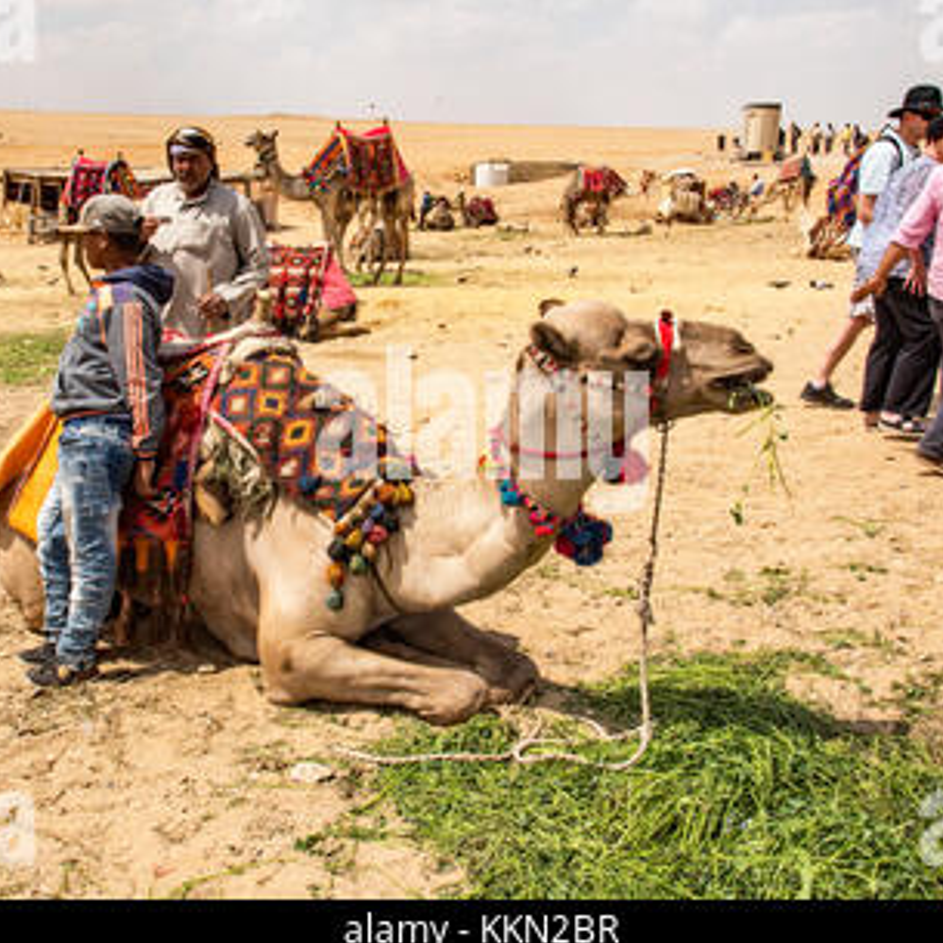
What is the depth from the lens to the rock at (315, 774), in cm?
350.2
